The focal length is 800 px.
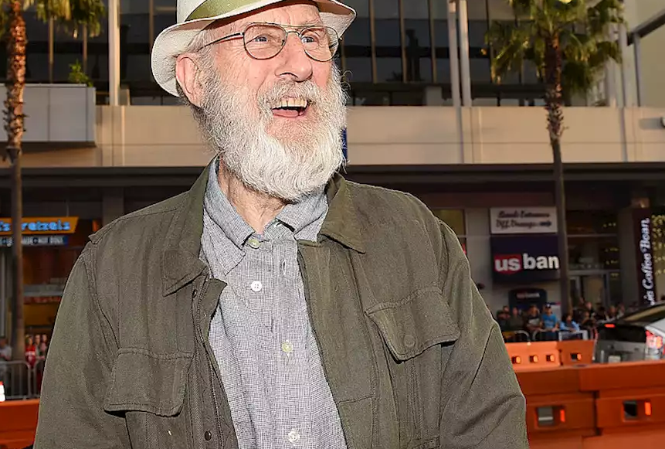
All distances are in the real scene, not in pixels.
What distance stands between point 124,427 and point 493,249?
2399cm

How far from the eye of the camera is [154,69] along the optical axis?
2.56 m

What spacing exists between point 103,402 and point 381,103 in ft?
80.5

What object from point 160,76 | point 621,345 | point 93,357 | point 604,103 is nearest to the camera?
point 93,357

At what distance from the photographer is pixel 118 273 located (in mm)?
2123

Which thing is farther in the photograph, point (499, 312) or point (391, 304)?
point (499, 312)

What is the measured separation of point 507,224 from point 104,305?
24.4m

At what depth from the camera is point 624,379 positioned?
25.4 feet

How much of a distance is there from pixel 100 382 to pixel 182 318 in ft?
0.85

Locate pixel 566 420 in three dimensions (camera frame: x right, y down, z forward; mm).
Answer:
(2156, 1804, 7577)

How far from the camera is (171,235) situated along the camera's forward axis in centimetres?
220

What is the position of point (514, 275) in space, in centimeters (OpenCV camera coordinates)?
(561, 158, 2527)

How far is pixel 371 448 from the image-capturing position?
76.7 inches

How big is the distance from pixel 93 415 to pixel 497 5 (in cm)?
2771

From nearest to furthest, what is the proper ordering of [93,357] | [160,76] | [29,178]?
1. [93,357]
2. [160,76]
3. [29,178]

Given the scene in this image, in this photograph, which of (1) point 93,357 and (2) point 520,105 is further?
(2) point 520,105

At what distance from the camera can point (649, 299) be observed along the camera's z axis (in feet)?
85.9

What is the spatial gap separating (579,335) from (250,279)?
1862 centimetres

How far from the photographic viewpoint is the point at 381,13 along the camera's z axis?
87.3ft

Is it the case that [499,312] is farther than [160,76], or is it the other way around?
[499,312]

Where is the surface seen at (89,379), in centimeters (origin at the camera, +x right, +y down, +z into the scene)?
(-61, 39, 200)

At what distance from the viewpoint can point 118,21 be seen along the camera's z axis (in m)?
24.0

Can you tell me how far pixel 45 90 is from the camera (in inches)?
849
